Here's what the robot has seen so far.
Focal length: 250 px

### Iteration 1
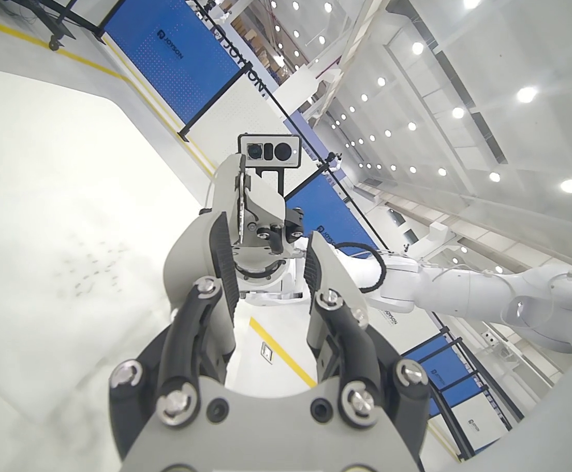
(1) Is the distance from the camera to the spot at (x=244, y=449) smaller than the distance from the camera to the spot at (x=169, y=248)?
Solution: yes

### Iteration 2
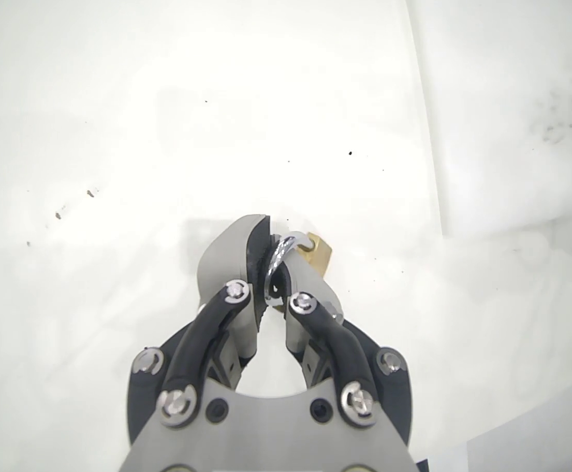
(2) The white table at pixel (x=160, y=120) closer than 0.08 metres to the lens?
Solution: no
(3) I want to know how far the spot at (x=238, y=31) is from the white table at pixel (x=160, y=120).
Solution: about 0.08 metres
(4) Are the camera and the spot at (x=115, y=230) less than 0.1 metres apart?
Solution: no
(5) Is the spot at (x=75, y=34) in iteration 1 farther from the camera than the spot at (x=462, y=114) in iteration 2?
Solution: yes

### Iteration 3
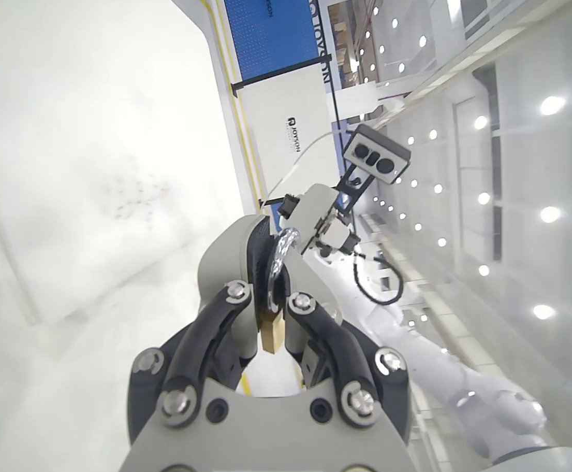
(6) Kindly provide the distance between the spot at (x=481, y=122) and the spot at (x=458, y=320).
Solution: about 4.97 metres
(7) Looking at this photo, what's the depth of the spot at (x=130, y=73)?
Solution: about 0.30 metres

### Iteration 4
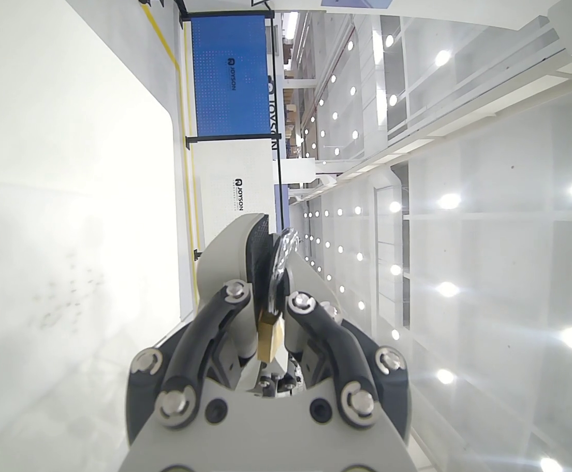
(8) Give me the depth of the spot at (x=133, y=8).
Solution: about 1.68 metres
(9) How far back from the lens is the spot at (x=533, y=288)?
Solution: about 4.75 metres

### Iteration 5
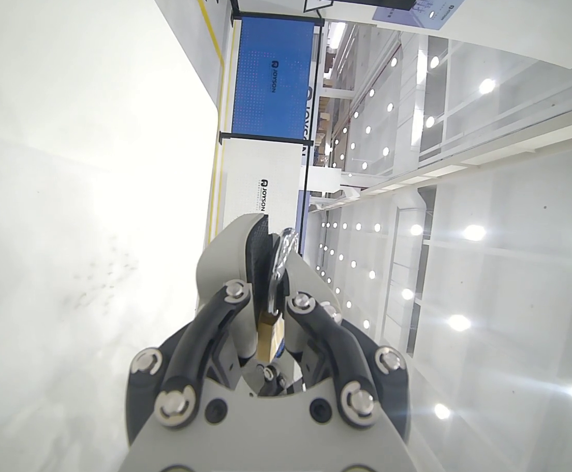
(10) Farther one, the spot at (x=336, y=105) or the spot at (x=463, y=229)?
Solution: the spot at (x=336, y=105)
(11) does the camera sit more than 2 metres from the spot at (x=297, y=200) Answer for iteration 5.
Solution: yes
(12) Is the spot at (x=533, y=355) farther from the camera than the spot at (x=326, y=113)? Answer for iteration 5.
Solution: no
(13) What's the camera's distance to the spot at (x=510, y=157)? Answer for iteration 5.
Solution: about 5.21 metres
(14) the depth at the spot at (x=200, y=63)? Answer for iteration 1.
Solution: about 2.81 metres
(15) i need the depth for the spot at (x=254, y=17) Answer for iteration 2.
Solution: about 0.15 metres
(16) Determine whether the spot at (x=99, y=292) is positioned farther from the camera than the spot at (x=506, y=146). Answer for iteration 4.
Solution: no
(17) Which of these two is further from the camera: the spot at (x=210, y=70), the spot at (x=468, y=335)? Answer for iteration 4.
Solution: the spot at (x=468, y=335)
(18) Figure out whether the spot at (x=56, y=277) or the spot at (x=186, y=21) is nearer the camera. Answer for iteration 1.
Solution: the spot at (x=56, y=277)
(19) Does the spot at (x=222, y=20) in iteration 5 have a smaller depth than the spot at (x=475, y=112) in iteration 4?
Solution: yes
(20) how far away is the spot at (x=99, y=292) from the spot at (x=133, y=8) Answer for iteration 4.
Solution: about 2.39 metres
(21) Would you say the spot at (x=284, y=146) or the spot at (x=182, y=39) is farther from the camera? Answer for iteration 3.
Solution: the spot at (x=284, y=146)
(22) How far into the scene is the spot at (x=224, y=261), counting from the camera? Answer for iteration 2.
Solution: about 0.09 metres
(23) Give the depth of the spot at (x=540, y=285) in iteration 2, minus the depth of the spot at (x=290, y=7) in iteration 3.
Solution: -2.46 metres
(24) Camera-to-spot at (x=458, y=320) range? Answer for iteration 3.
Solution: about 6.65 metres
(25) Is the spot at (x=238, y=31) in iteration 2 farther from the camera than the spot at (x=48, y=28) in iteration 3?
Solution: no
